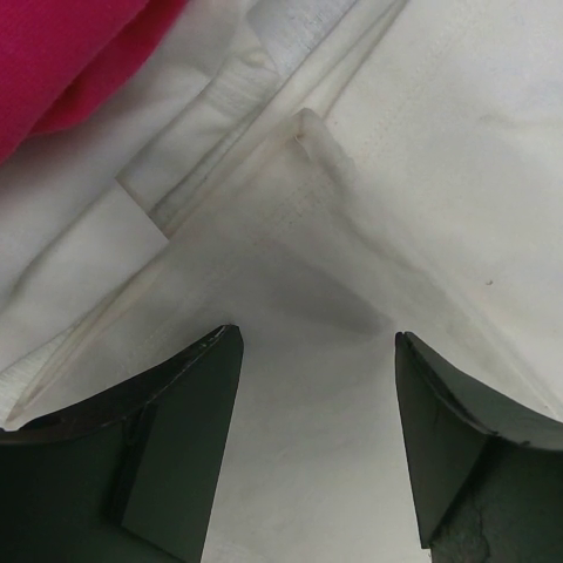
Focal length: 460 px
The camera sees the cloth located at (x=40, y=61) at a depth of 7.2 cm.
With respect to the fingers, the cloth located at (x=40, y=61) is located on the left.
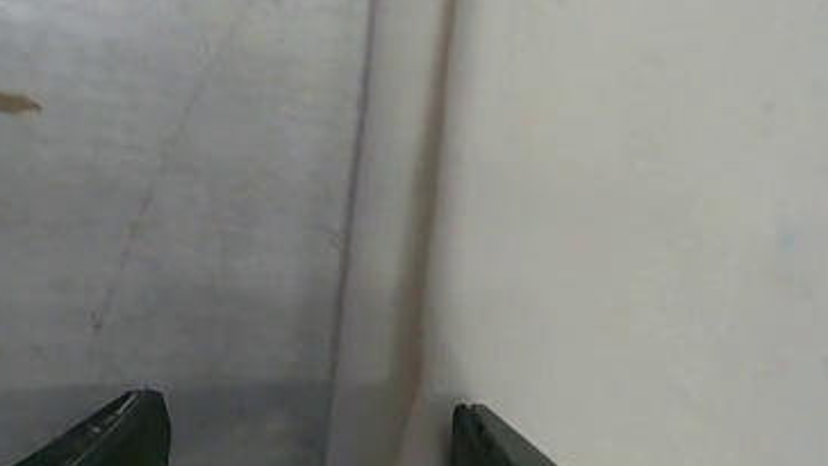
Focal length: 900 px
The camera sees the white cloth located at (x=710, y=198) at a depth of 19.8 cm.
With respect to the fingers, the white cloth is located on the right.
